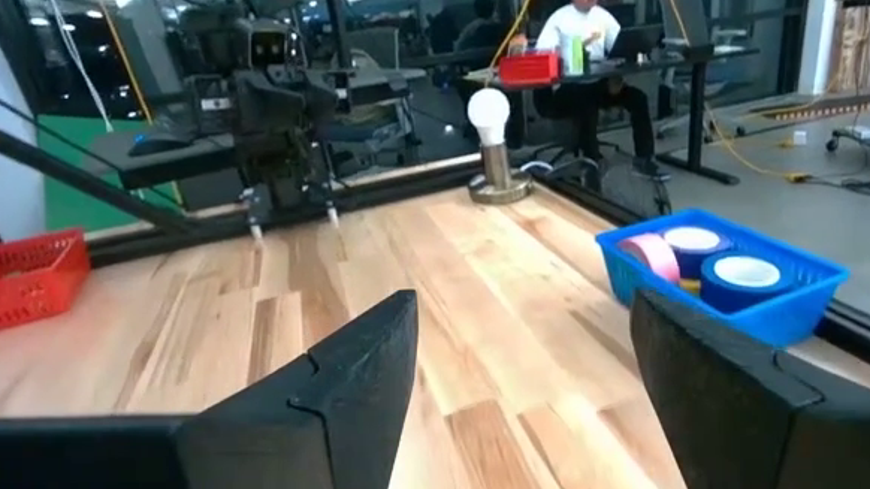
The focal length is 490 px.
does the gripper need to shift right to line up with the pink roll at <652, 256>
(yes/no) yes
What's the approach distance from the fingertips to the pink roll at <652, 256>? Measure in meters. approximately 0.25 m
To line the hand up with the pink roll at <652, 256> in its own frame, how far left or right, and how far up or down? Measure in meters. right by 0.12 m / down by 0.10 m
